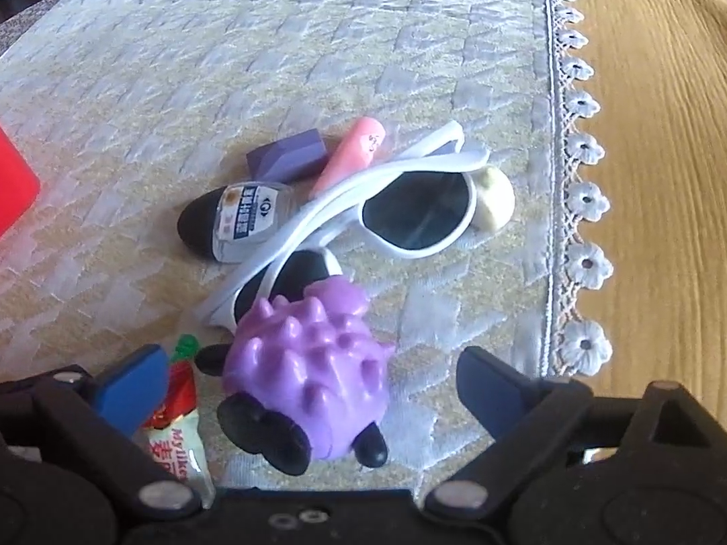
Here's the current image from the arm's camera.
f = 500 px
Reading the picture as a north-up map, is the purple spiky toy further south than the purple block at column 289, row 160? Yes
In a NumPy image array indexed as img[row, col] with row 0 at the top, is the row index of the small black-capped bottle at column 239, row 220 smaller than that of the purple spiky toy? Yes
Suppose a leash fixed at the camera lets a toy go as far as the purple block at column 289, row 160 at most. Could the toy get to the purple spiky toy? Yes
